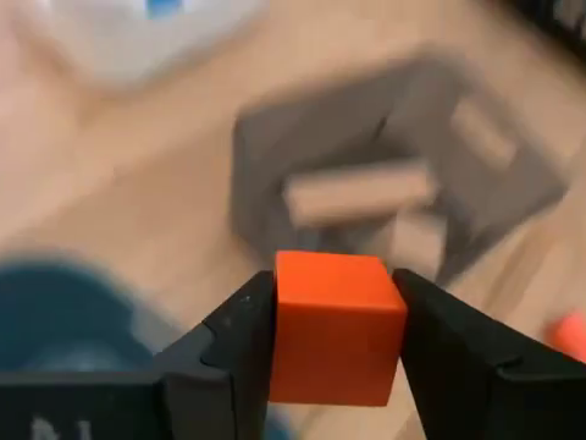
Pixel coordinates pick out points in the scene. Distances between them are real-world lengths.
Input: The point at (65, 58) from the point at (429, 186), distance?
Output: distance from the point at (65, 58) to the point at (429, 186) is roughly 0.296 m
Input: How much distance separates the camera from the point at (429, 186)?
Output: Seen from the camera, the point at (429, 186) lies at a depth of 0.327 m.
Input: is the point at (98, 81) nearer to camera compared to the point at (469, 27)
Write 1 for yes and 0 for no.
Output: 1
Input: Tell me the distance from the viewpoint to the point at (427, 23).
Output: Measured from the camera, the point at (427, 23) is 0.481 m away.
